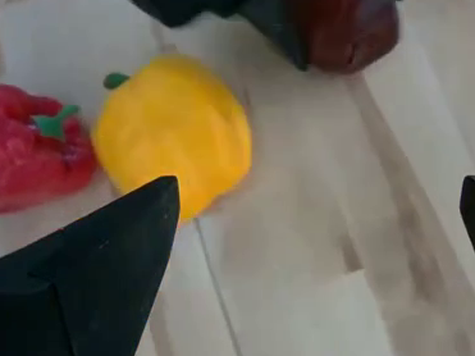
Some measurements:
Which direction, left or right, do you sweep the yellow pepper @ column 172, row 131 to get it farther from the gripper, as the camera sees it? left
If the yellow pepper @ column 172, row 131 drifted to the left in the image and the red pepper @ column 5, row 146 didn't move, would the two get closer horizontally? yes
